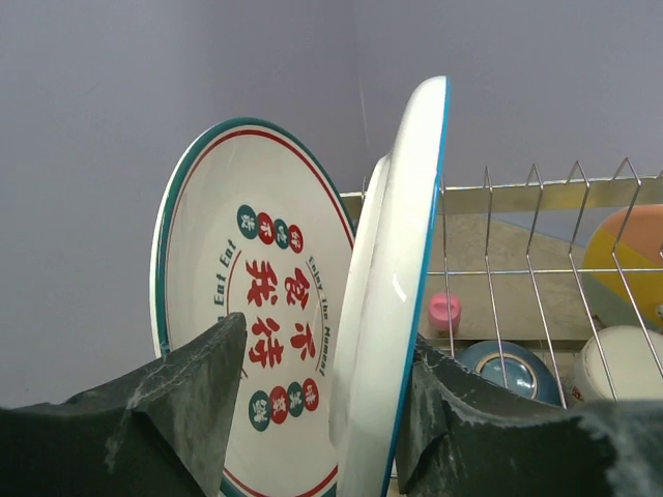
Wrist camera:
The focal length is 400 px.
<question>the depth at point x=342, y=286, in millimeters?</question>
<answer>Around 299 millimeters.</answer>
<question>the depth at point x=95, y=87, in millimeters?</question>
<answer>Around 386 millimeters.</answer>
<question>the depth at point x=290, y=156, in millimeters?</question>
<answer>Around 245 millimeters.</answer>
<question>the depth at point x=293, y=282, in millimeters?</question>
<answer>Around 246 millimeters.</answer>
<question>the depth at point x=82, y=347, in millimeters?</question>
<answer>Around 463 millimeters.</answer>
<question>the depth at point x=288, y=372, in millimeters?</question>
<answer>Around 223 millimeters.</answer>
